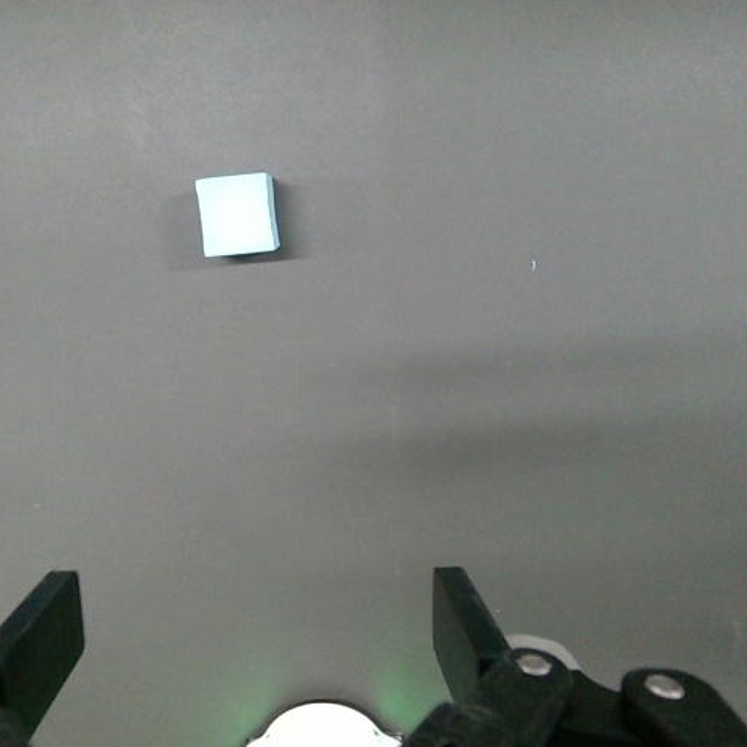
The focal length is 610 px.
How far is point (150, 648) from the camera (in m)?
0.674
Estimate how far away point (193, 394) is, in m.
0.587
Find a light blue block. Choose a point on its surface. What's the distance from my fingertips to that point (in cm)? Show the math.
Where the fingertips would meet: pixel (259, 608), depth: about 16.4 cm
Light blue block: pixel (235, 203), depth: about 49.0 cm
Forward = object depth - fingertip depth = 49.0 - 16.4 = 32.6 cm
Right of the fingertips: about -4.0 cm
Down from the fingertips: about -20.6 cm
Distance = sqrt(forward^2 + right^2 + down^2) = sqrt(32.6^2 + (-4.0)^2 + (-20.6)^2) = 38.8 cm
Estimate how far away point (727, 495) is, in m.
0.592
